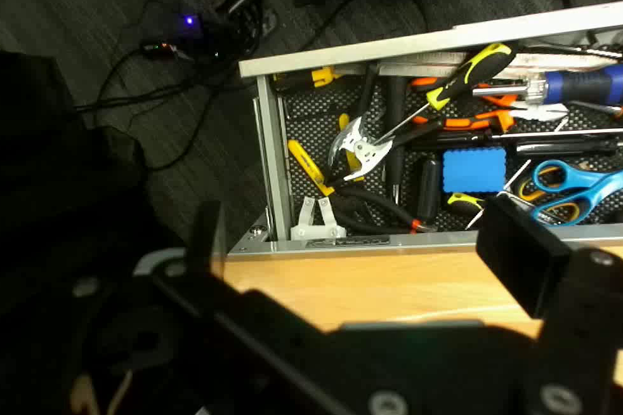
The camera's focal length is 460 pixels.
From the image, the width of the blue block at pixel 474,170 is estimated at 6 centimeters.
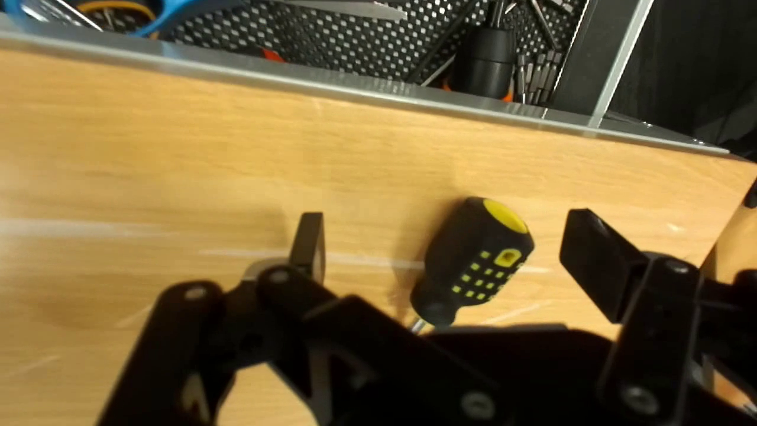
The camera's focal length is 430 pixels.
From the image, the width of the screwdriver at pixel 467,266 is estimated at 4 centimeters.
